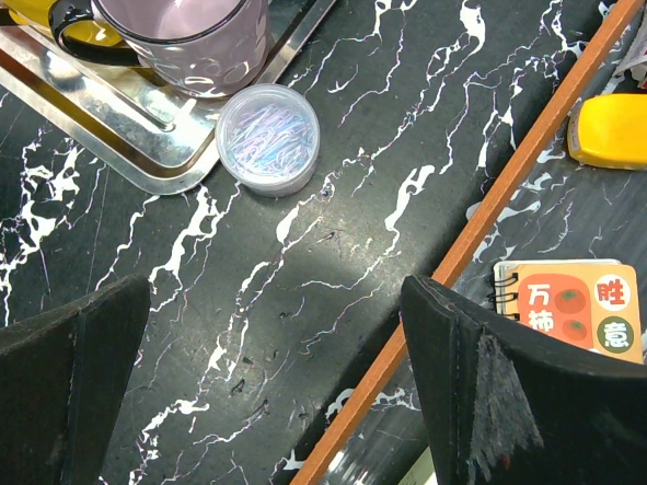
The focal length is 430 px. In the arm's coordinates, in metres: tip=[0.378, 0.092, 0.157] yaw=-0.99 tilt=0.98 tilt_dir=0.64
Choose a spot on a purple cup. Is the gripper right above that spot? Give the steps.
Purple cup: pixel (182, 11)
Where the gripper would land: (296, 279)
Error right in the image ≈ -0.076 m
Error up in the image ≈ 0.181 m
Image right, in the arm's axes = (cos(yaw), sin(yaw)) = (cos(-0.99), sin(-0.99)) = (0.549, -0.836)
Image up, in the arm's axes = (-sin(yaw), cos(yaw)) = (0.836, 0.549)
Move = error right * image right + error up * image up = -0.076 * (0.549, -0.836) + 0.181 * (0.836, 0.549) = (0.110, 0.163) m
Target = tip + move = (0.378, 0.092) + (0.110, 0.163) = (0.488, 0.255) m
Length of the move = sqrt(0.110^2 + 0.163^2) = 0.197 m
Lined up (within 0.02 m)? 0.197 >= 0.02, so no
